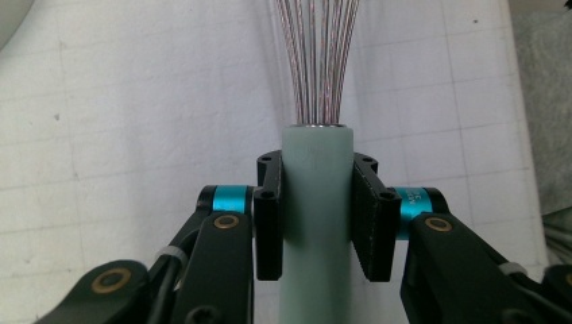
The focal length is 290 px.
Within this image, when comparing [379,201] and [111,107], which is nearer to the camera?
[379,201]

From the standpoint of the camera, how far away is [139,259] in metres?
0.125

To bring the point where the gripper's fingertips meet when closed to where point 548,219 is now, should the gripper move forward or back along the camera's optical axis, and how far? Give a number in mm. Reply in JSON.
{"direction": "forward", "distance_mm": 109}

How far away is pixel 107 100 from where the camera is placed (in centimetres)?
12.7

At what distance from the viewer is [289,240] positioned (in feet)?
0.260

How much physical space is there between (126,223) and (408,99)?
131 mm

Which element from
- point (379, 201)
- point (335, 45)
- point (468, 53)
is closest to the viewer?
point (379, 201)

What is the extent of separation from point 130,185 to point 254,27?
0.284 ft

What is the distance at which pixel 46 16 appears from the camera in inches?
5.11

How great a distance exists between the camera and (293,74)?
95mm

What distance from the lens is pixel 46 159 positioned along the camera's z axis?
0.128 meters

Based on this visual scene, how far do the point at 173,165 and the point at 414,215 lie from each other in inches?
3.82

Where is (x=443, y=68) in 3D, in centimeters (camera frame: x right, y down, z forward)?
(6.5, -3.9, 12.0)

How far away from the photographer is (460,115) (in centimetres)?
11.9

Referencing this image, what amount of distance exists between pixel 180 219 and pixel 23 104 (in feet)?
0.287

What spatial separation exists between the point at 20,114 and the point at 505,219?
0.212 metres

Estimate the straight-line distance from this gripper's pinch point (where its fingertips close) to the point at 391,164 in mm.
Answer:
35

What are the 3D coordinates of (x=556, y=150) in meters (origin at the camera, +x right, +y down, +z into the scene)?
(0.196, -0.008, 0.211)

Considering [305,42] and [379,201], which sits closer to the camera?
[379,201]

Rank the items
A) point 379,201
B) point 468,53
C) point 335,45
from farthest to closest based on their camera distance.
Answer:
point 468,53, point 335,45, point 379,201

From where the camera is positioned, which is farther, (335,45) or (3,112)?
(3,112)

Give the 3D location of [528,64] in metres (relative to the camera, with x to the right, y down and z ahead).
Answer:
(0.176, -0.071, 0.211)

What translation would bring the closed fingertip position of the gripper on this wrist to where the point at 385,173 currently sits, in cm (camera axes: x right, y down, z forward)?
(3.1, -0.3, 0.7)

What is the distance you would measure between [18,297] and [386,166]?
169 mm

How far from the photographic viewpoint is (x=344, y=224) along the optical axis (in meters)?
0.079

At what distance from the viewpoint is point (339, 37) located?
0.307 feet

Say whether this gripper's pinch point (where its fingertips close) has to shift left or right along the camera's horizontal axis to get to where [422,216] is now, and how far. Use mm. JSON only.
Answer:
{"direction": "right", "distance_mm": 23}
